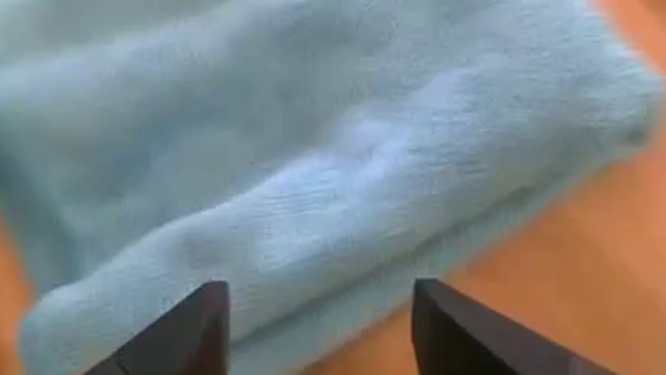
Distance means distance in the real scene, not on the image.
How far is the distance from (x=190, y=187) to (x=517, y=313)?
0.282ft

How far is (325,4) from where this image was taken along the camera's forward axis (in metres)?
0.159

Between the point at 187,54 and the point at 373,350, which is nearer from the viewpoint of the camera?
the point at 373,350

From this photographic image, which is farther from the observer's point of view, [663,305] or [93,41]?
[93,41]

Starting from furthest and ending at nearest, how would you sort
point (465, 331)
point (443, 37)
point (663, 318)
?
point (443, 37) > point (663, 318) > point (465, 331)

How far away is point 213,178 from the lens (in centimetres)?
15.7

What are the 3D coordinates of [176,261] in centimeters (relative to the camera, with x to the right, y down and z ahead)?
(-4.0, 1.9, 14.7)

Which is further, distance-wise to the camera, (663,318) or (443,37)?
(443,37)

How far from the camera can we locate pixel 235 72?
16.1 cm

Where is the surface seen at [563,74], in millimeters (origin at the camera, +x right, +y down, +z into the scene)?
(50, -24, 137)

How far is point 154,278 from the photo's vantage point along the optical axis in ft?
0.483

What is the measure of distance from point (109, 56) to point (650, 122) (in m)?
0.138

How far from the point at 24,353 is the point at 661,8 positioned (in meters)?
0.177

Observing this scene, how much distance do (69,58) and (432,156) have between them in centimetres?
10.9

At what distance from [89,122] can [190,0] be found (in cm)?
4.5

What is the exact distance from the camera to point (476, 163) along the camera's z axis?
0.136 meters

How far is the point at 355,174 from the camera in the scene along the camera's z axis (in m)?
0.144

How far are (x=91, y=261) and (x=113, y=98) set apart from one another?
0.046m

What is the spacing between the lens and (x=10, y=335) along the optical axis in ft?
0.530

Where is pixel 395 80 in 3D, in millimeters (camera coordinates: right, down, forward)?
(15, -27, 152)

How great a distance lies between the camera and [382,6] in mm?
157

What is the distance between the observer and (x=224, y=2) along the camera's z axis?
0.167 metres

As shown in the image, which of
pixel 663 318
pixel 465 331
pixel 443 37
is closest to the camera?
pixel 465 331
